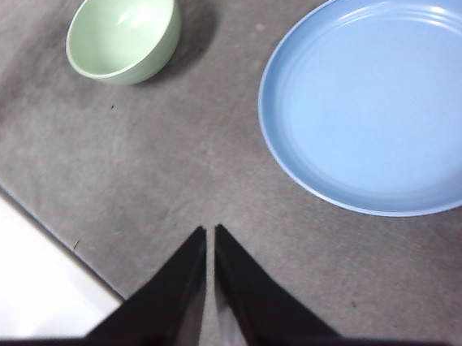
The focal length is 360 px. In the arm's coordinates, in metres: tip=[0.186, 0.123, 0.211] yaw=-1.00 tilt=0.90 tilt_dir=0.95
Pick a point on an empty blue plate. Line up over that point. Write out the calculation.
Empty blue plate: at (366, 95)
Going straight down, the gripper lands at: (315, 287)
Gap right in the picture ≈ 0.062 m
Gap up in the picture ≈ 0.152 m
Picture right, in the arm's axes = (cos(yaw), sin(yaw)) = (cos(-1.00), sin(-1.00)) = (0.540, -0.841)
Picture up, in the arm's axes = (-sin(yaw), cos(yaw)) = (0.841, 0.540)
Move = gap right × picture right + gap up × picture up = 0.062 × (0.540, -0.841) + 0.152 × (0.841, 0.540) = (0.161, 0.030) m
Goal = tip + move = (0.186, 0.123) + (0.161, 0.030) = (0.347, 0.153) m
Distance to move = √(0.161² + 0.030²) = 0.164 m
Lined up before the move (within 0.02 m)? 0.164 ≥ 0.02, so no
